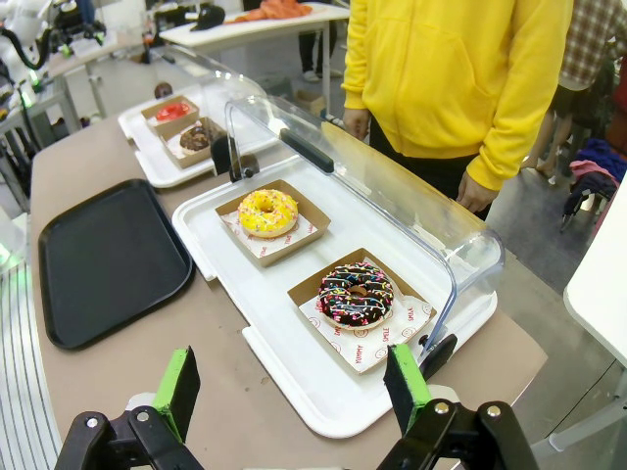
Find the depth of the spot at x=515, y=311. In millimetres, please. 1318 mm
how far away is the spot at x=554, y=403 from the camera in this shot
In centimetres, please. 101.4 cm
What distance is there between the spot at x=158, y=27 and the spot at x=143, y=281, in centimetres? 277.5 cm
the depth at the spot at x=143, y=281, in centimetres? 52.2 cm
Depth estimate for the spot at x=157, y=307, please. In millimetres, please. 487 mm
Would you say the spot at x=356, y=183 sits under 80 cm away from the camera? yes
